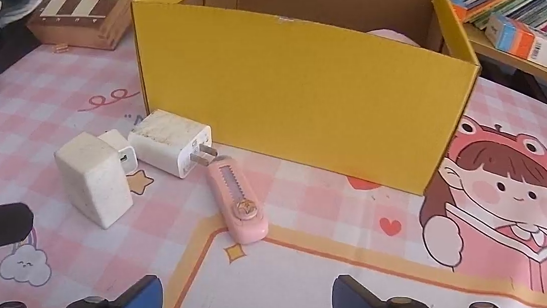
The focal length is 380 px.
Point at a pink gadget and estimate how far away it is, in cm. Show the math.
Pixel: (244, 212)
Edge pixels: (218, 206), (254, 192)
Apparent size = sqrt((254 - 218)^2 + (206 - 192)^2) = 39 px
True size: about 2.6 cm
Depth = focal length * true size / apparent size = 380 * 2.6 / 39 = 25.3 cm
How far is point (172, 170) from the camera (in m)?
0.276
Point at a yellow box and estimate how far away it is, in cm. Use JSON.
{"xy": [255, 45], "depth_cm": 23.1}
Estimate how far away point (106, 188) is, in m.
0.230
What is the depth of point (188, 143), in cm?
27.0
